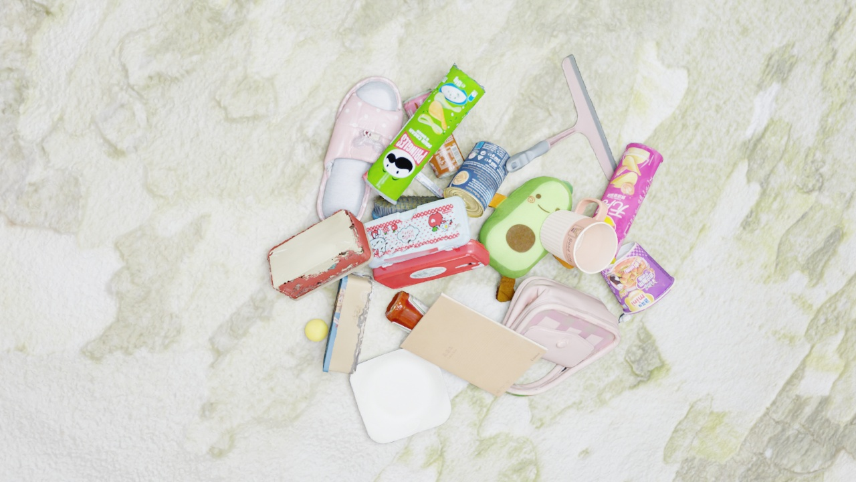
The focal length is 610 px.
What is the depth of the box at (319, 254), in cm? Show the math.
Edges: (271, 283), (365, 231)
Physical span across the line of sight ≈ 17.8 cm
Span in the image = √((365 - 271)² + (283 - 231)²) = 107 px
Depth = focal length · physical span / span in the image = 610 · 17.8 / 107 = 101.5 cm
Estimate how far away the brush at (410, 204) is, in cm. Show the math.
Edges: (371, 215), (442, 197)
Physical span across the line of sight ≈ 12.9 cm
Span in the image = √((442 - 371)² + (215 - 197)²) = 73 px
Depth = focal length · physical span / span in the image = 610 · 12.9 / 73 = 107.8 cm
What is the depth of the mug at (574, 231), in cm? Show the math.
Edges: (540, 235), (617, 235)
Physical span across the line of sight ≈ 12.6 cm
Span in the image = 617 - 540 = 77 px
Depth = focal length · physical span / span in the image = 610 · 12.6 / 77 = 99.8 cm
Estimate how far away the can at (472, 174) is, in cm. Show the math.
Edges: (508, 153), (467, 214)
Physical span across the line of sight ≈ 12.3 cm
Span in the image = √((508 - 467)² + (214 - 153)²) = 73 px
Depth = focal length · physical span / span in the image = 610 · 12.3 / 73 = 102.8 cm
